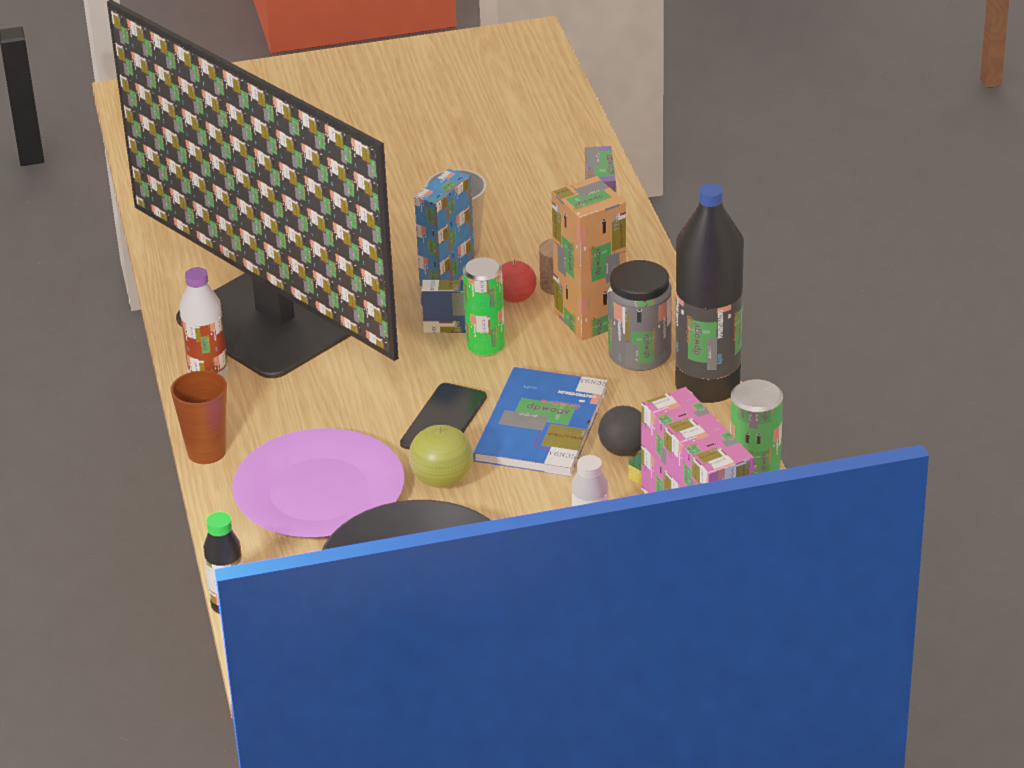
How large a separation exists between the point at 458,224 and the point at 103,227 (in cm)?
150.5

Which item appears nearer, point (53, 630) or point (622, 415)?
point (622, 415)

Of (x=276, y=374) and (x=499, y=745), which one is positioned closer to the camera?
(x=499, y=745)

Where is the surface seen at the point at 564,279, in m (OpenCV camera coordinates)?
(0.072, -0.144, 3.773)

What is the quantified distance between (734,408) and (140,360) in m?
1.623

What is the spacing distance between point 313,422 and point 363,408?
2.81 inches

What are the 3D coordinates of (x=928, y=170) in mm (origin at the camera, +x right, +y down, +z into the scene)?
(791, -406, 5212)

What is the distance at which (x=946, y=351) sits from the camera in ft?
15.596

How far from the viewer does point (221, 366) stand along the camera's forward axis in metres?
3.730

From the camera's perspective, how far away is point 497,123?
424.7 centimetres

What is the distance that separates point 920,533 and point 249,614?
755mm

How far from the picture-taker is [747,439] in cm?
348.8

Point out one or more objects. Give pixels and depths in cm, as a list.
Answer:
- can (484, 306): 371.0 cm

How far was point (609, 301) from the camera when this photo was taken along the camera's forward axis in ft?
12.104

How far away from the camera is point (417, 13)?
565.6 centimetres

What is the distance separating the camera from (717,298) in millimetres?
3565

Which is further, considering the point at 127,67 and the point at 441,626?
the point at 127,67

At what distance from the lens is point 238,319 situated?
151.04 inches
